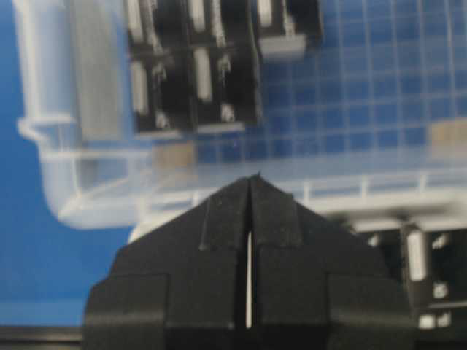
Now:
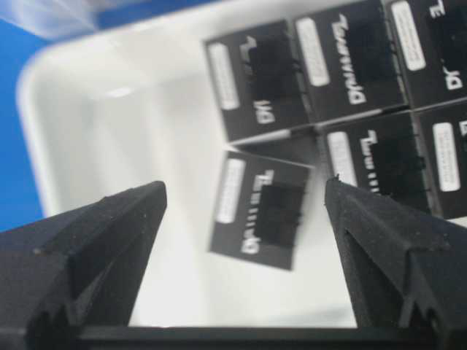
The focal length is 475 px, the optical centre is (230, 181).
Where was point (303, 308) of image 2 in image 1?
out of view
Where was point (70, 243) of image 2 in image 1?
on the gripper
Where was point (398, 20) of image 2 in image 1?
[411, 253]
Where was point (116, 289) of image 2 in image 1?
on the gripper
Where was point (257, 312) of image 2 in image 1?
out of view
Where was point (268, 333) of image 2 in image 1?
on the gripper
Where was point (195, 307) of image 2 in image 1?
out of view
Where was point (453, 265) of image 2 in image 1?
on the gripper
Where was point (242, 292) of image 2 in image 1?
out of view
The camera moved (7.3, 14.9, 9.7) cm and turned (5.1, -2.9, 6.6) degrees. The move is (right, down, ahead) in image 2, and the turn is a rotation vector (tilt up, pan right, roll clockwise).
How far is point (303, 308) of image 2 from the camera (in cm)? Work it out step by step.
Match in image 1: out of view, so can't triangulate
Depth by eye ≈ 30.4 cm
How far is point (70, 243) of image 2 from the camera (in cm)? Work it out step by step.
Match in image 1: it moves with the camera, so can't triangulate
Depth by eye ≈ 9.1 cm
